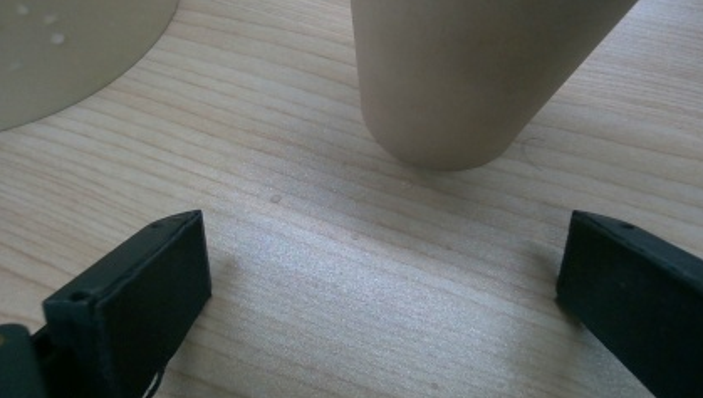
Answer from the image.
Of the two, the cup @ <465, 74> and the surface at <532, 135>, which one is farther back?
surface at <532, 135>
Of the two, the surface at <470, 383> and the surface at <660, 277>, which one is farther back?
surface at <470, 383>
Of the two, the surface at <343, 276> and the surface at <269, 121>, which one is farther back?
surface at <269, 121>
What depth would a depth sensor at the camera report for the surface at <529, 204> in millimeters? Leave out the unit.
109
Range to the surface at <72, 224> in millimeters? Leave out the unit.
107
